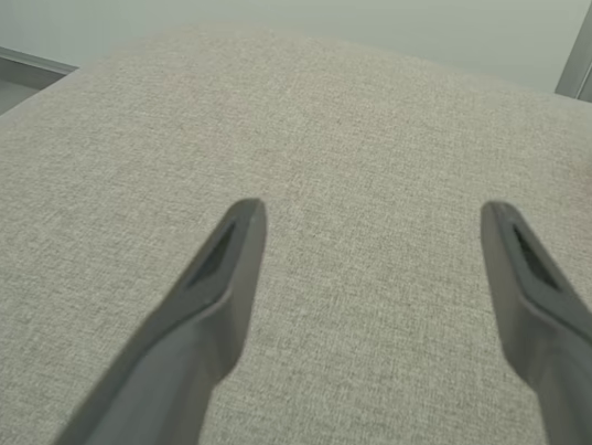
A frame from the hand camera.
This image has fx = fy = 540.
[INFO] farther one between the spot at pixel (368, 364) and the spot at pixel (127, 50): the spot at pixel (127, 50)
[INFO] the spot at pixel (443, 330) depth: 222 mm
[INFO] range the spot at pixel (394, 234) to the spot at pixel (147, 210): 119 mm
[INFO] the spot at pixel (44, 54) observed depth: 962 mm
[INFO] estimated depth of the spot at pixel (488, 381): 206 mm
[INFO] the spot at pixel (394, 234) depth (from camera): 261 mm
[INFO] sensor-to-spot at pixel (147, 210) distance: 266 mm
